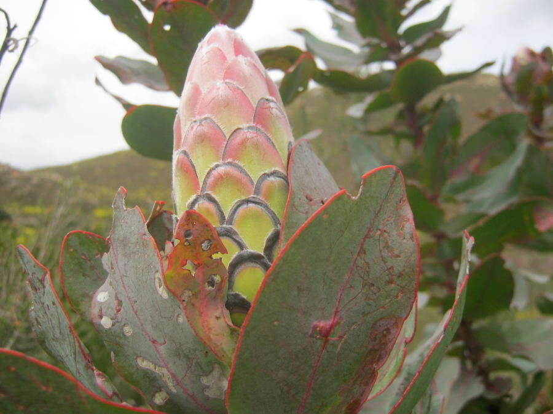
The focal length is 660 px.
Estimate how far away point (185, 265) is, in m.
0.206
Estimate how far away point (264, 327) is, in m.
0.180
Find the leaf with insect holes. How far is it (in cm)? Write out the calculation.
Location: (152, 324)
Opposite edges: (115, 199), (192, 411)
Size in the image = sqrt((192 - 115)^2 + (411 - 199)^2) = 226 px
Actual size: about 7.0 cm
Distance = focal length * actual size / size in the image = 660 * 7.0 / 226 = 20.4 cm
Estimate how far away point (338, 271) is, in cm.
18.1
